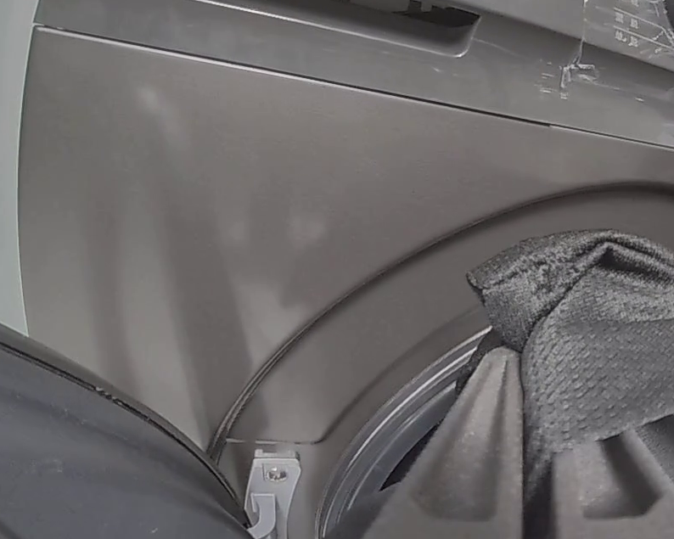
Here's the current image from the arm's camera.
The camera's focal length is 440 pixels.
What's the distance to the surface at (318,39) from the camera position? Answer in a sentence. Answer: I'd say 155 mm.
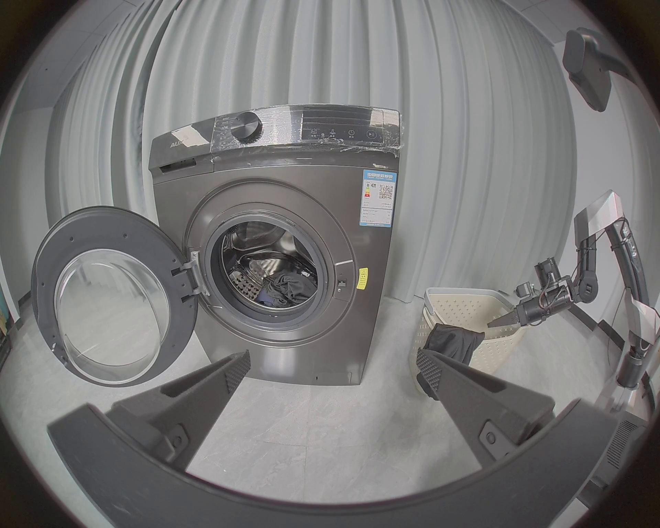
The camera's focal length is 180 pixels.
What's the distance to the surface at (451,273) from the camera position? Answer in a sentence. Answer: I'd say 1077 mm.
